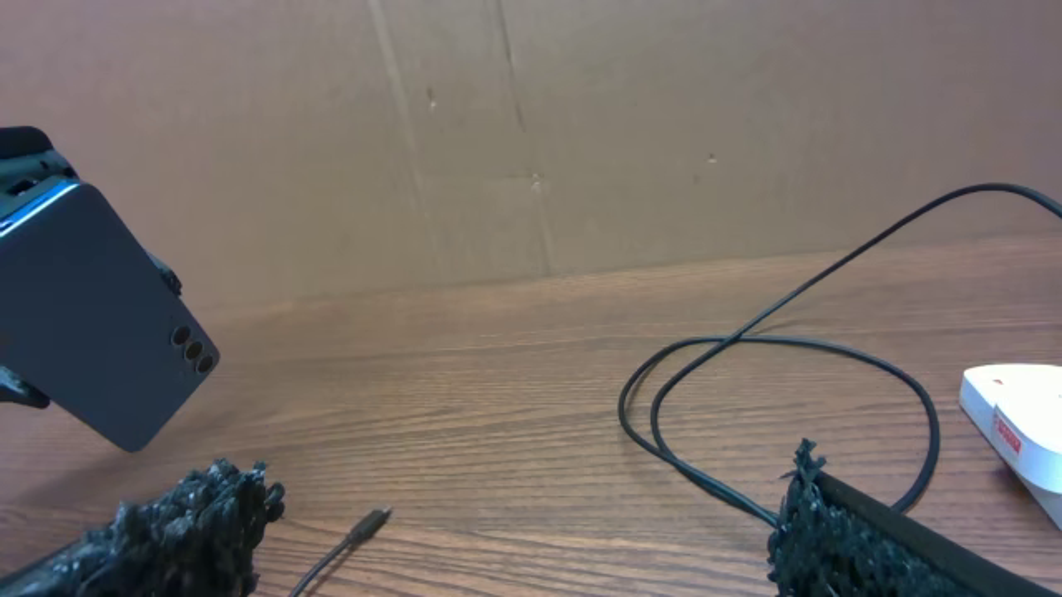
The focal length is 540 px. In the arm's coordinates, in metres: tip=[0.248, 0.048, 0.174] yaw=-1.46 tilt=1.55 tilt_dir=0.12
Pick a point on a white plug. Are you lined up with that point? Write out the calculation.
White plug: at (1013, 392)
Where the gripper would land, going straight down: below the image
Gap right in the image ≈ 0.248 m
Gap up in the image ≈ 0.183 m
Image right, in the arm's axes = (cos(yaw), sin(yaw)) = (cos(-1.46), sin(-1.46)) = (0.111, -0.994)
Image up, in the arm's axes = (-sin(yaw), cos(yaw)) = (0.994, 0.111)
Move = gap right × image right + gap up × image up = 0.248 × (0.111, -0.994) + 0.183 × (0.994, 0.111) = (0.209, -0.226) m
Target = tip + move = (0.248, 0.048) + (0.209, -0.226) = (0.457, -0.178) m
Distance to move = √(0.209² + (-0.226)²) = 0.308 m
Lined up (within 0.02 m)? 0.308 ≥ 0.02, so no
